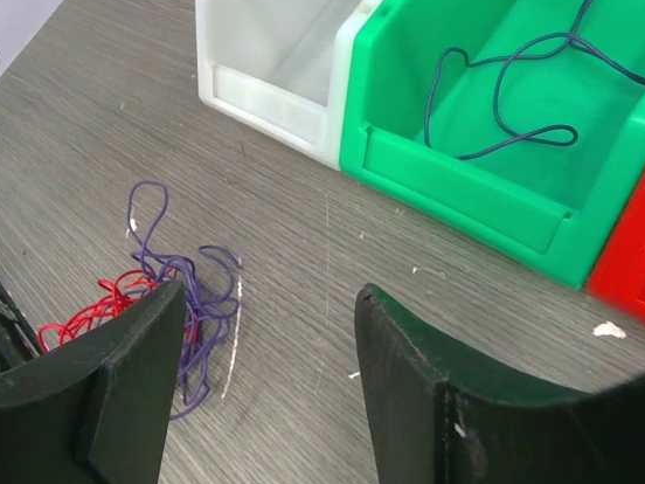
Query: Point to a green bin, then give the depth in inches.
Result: (489, 186), 8.2 inches
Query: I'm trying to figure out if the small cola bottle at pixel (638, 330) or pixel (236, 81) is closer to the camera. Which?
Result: No small cola bottle visible
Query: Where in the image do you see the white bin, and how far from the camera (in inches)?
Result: (278, 98), 10.7 inches
